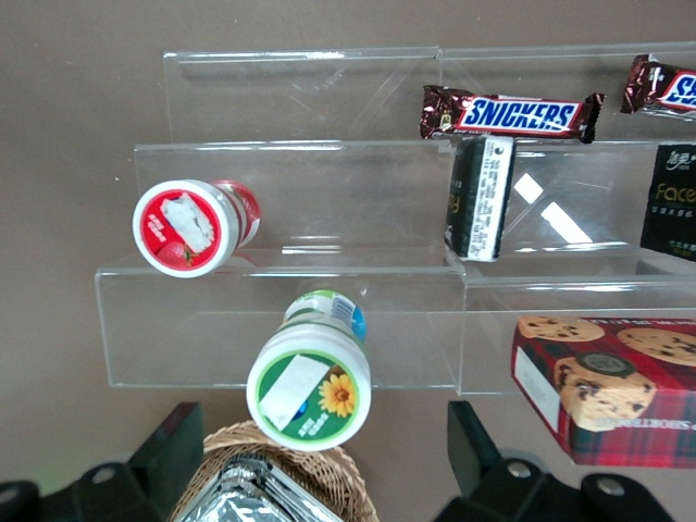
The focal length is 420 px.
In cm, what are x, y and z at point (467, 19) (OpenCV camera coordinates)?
(9.9, -21.1, 36.1)

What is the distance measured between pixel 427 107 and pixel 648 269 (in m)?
0.205

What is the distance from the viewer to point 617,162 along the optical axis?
37.6 centimetres

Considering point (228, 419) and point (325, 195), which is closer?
point (325, 195)

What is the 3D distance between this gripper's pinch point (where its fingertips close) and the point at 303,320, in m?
0.051

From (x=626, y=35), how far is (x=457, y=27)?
147 millimetres

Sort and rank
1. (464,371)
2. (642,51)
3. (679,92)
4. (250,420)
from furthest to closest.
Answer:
(250,420) → (642,51) → (679,92) → (464,371)

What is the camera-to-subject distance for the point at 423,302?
263mm

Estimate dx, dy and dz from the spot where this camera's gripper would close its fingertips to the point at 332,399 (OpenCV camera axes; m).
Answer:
(0.001, 0.006, 0.025)

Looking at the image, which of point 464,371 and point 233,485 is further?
point 233,485

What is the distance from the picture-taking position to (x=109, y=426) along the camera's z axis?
0.448m

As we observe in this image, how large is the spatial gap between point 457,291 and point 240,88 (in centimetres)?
26.7

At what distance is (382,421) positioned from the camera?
440 millimetres

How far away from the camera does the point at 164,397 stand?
1.442 feet

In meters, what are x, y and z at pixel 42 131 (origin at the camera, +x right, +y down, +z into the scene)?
(-0.290, -0.122, 0.387)

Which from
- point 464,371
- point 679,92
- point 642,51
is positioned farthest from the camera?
point 642,51

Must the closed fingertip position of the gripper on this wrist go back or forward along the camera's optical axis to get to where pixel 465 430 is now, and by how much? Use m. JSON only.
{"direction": "back", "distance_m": 0.038}

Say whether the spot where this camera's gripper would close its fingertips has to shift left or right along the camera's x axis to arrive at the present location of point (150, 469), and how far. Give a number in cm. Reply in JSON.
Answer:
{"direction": "left", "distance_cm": 4.2}

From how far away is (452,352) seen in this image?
26.8cm

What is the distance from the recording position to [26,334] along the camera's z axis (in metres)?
0.428

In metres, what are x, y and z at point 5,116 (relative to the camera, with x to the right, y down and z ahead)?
(-0.322, -0.134, 0.385)

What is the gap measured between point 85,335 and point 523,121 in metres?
0.462

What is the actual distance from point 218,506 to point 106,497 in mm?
330

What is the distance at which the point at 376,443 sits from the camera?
1.459ft

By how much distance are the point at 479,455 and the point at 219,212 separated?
0.585 feet

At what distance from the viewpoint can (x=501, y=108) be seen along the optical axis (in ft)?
1.078

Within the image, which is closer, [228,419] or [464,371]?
[464,371]
